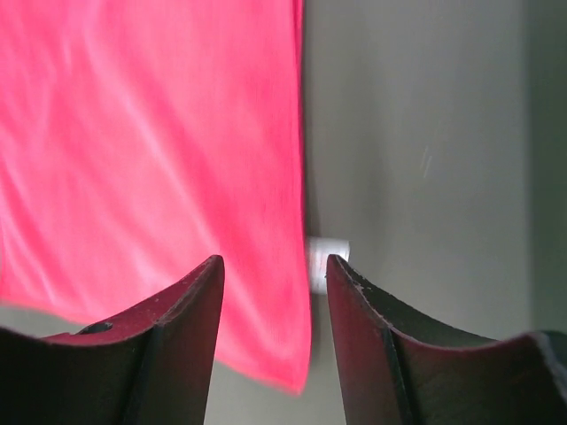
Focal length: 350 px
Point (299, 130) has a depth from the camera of 21.0 cm.
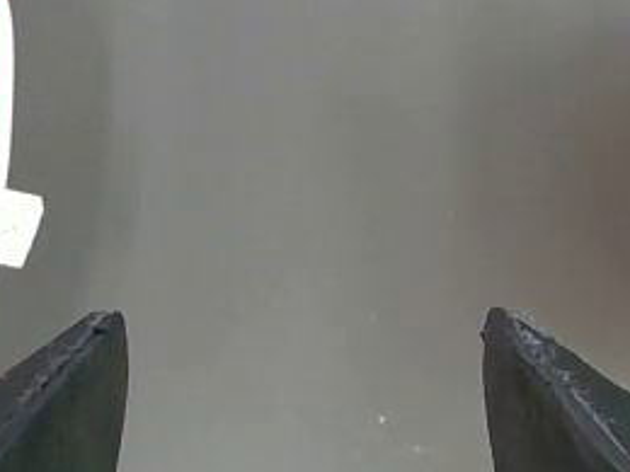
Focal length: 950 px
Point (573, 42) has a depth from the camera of 47.7 cm.
